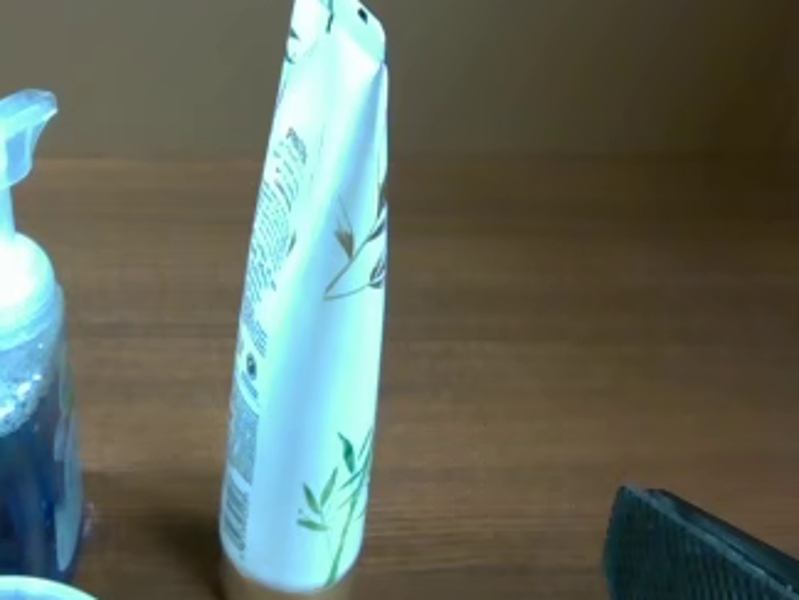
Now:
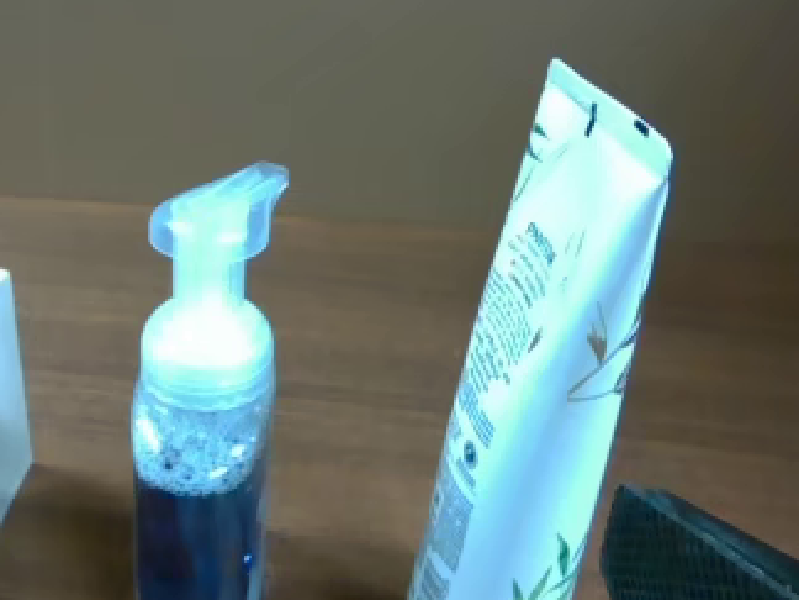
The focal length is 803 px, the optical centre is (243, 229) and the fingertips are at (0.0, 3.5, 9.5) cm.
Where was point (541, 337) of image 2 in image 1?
[296, 238]
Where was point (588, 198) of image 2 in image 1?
[328, 93]
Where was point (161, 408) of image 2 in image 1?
out of view
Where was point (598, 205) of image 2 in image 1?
[335, 99]
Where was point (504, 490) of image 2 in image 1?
[282, 396]
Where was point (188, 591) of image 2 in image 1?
out of view
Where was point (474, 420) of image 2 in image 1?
[252, 332]
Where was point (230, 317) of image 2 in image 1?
[2, 252]
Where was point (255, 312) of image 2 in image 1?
[29, 244]
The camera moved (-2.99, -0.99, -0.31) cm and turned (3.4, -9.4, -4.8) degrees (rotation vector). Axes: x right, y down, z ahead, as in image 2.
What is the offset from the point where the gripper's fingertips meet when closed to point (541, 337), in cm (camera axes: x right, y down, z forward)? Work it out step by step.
Match in image 1: (296, 238)
Lens distortion: small
With the camera's turn undone = (296, 238) rotated by (-3.4, 9.4, 4.8) degrees = (428, 297)
Disparity in x = 428 − 541 = -113 px
Pixels from centre = 428 − 243 = 185 px
Depth = (focal length × move right − pixels from centre × move ahead) / disparity = (803 × (-2.99) − 185 × (-0.31)) / (-113) = (-2400.97 − (-57.35)) / (-113) = -2343.62 / (-113) = 20.7 cm
Right of the camera = (x − centre x) × depth / focal length = (541 − 243) × 20.7 / 803 = 7.7 cm
Down from the camera = (y − centre y) × depth / focal length = (337 − 229) × 20.7 / 803 = 2.8 cm
From the fingertips = (right, down, depth) − fingertips = (7.7, 2.8, 20.7) − (0.0, 3.5, 9.5) = (7.7, -0.7, 11.2) cm
Would the fingertips close on that exact spot? no
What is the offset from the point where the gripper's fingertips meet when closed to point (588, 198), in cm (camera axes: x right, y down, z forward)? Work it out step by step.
Match in image 1: (328, 93)
Lens distortion: small
With the camera's turn undone = (328, 93) rotated by (-3.4, 9.4, 4.8) degrees = (473, 151)
Disparity in x = 473 − 588 = -115 px
Pixels from centre = 473 − 243 = 230 px
Depth = (focal length × move right − pixels from centre × move ahead) / disparity = (803 × (-2.99) − 230 × (-0.31)) / (-115) = (-2400.97 − (-71.3)) / (-115) = -2329.67 / (-115) = 20.3 cm
Right of the camera = (x − centre x) × depth / focal length = (588 − 243) × 20.3 / 803 = 8.7 cm
Down from the camera = (y − centre y) × depth / focal length = (198 − 229) × 20.3 / 803 = -0.8 cm
From the fingertips = (right, down, depth) − fingertips = (8.7, -0.8, 20.3) − (0.0, 3.5, 9.5) = (8.7, -4.3, 10.8) cm
Would the fingertips close on that exact spot? no
